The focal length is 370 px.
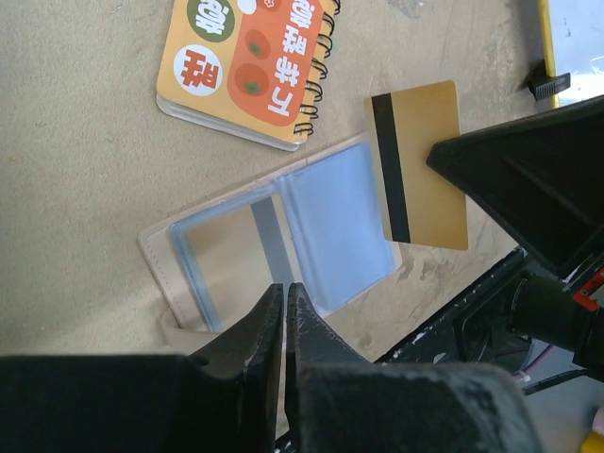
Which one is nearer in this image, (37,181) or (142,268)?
(37,181)

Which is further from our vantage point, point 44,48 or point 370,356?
point 370,356

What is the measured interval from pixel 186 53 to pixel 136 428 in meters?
0.169

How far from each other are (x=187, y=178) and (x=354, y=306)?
14.8cm

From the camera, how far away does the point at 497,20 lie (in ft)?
1.012

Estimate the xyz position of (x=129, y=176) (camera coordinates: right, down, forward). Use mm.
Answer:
(-81, -24, 166)

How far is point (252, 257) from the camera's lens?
20.8cm

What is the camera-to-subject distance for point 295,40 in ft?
0.623

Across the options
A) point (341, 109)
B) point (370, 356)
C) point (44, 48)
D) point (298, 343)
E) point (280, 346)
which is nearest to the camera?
point (298, 343)

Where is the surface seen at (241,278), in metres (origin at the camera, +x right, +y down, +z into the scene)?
(-0.037, 0.027, 0.205)

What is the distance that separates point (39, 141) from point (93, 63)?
39 millimetres

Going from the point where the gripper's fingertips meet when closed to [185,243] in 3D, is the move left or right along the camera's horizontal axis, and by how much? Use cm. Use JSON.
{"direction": "left", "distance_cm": 5.3}

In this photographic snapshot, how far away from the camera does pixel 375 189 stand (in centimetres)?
25.3

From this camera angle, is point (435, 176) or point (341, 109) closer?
point (435, 176)

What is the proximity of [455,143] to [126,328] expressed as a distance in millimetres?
178

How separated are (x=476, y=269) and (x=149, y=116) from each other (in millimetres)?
312

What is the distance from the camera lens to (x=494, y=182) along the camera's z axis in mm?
157

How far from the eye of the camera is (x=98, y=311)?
0.549 ft

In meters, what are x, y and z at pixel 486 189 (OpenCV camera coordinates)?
(0.079, -0.018, 0.160)

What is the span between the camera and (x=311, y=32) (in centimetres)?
19.4

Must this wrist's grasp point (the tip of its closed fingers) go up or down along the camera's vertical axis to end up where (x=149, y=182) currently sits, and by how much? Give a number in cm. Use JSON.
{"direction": "up", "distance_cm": 4.7}

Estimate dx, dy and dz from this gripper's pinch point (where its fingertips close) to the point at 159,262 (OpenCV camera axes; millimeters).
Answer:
(-64, -9, 31)

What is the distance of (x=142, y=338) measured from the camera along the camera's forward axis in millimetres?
181

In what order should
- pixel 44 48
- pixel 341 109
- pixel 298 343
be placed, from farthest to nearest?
pixel 341 109 > pixel 44 48 > pixel 298 343

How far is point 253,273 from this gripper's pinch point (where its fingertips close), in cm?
6.5

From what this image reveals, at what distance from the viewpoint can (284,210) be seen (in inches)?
8.40

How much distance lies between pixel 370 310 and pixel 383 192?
104 millimetres
